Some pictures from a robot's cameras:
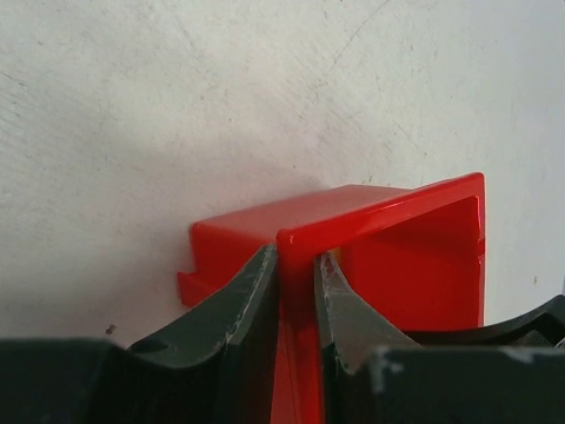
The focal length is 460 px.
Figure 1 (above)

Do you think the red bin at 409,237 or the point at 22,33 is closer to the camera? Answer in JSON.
{"value": "point at 22,33"}
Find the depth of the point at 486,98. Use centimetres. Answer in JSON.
{"value_cm": 43.5}
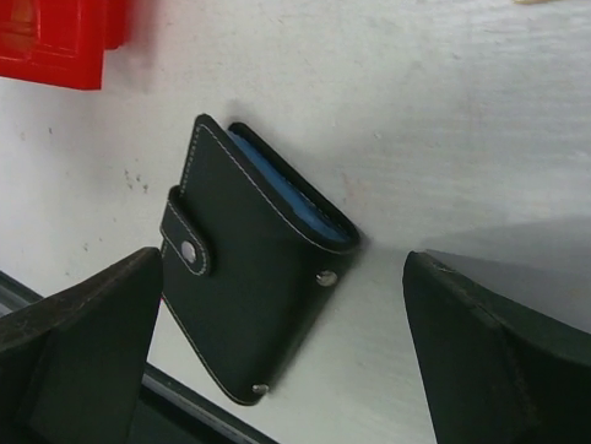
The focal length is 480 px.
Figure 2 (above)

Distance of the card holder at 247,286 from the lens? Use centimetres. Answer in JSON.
{"value_cm": 18.1}
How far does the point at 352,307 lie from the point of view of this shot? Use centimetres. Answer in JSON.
{"value_cm": 17.4}
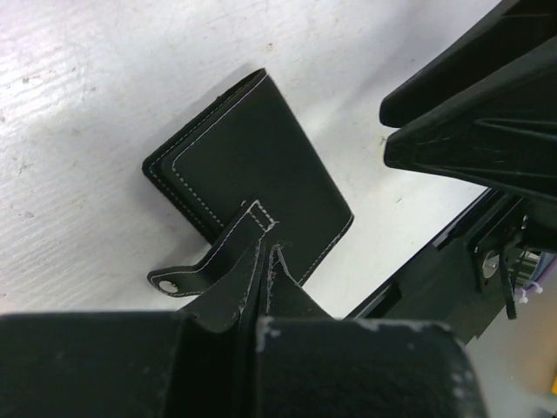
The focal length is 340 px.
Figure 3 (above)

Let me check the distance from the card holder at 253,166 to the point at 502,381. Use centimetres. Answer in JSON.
{"value_cm": 47.8}
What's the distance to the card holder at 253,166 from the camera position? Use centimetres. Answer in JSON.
{"value_cm": 17.3}
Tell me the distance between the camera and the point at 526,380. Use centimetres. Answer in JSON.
{"value_cm": 48.9}
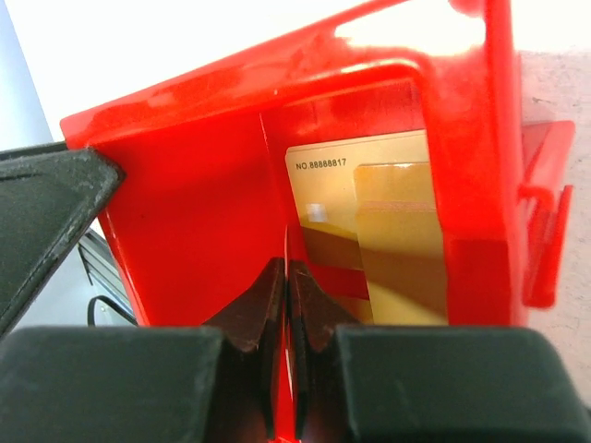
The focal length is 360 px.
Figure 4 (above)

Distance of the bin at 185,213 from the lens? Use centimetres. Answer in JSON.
{"value_cm": 13.5}
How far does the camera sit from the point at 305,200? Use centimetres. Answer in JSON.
{"value_cm": 15.5}
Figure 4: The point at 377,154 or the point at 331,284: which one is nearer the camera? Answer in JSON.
{"value": "point at 377,154"}
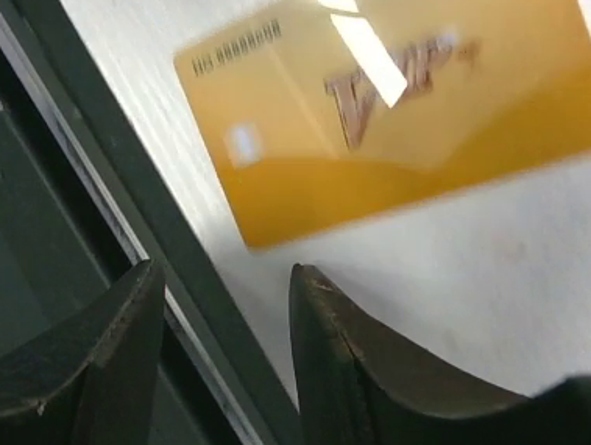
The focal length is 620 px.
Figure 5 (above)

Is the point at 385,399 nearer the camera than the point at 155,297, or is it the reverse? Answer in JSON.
{"value": "point at 385,399"}
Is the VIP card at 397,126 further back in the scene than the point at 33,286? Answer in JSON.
{"value": false}
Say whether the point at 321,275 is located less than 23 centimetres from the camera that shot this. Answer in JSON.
{"value": true}
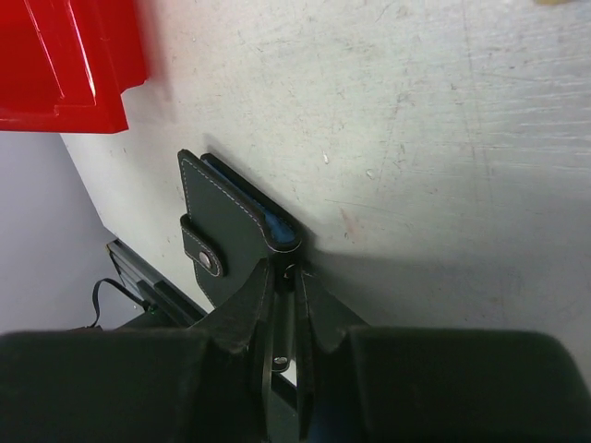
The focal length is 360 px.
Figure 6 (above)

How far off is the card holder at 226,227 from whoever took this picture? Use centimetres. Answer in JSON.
{"value_cm": 16.0}
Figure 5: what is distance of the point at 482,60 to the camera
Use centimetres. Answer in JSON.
{"value_cm": 12.3}
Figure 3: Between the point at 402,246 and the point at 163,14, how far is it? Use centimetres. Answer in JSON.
{"value_cm": 22.9}
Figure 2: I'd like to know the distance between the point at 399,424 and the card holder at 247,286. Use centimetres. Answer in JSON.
{"value_cm": 7.3}
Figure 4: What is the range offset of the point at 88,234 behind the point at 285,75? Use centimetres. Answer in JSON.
{"value_cm": 45.2}
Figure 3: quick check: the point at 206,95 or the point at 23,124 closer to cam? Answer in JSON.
{"value": "point at 23,124"}
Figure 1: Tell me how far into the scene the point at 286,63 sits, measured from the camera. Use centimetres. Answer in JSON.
{"value_cm": 23.4}
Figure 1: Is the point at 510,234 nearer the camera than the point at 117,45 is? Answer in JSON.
{"value": false}
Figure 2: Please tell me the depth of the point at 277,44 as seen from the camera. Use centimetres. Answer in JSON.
{"value_cm": 16.5}
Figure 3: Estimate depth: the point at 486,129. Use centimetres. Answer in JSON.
{"value_cm": 12.4}
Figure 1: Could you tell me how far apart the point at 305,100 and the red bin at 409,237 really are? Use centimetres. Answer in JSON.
{"value_cm": 9.1}
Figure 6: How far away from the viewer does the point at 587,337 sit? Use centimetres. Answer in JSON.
{"value_cm": 7.4}
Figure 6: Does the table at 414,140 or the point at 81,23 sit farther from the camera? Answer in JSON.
{"value": "point at 81,23"}
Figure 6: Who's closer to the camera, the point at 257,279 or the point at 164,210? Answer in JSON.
{"value": "point at 257,279"}
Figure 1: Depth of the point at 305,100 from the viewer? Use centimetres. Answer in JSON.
{"value_cm": 24.7}
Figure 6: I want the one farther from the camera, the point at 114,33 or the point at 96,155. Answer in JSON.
{"value": "point at 96,155"}
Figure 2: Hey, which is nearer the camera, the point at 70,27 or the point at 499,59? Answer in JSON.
{"value": "point at 499,59"}
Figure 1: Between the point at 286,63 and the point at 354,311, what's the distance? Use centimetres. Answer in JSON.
{"value_cm": 17.1}
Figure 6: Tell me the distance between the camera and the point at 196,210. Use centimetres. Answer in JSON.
{"value_cm": 18.0}
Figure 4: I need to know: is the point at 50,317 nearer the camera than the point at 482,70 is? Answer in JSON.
{"value": false}
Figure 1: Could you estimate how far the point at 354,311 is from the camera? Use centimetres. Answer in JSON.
{"value_cm": 9.3}
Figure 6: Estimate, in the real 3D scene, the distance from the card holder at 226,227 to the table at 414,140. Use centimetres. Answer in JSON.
{"value_cm": 9.7}
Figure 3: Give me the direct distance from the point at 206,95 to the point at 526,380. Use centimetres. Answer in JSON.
{"value_cm": 59.1}
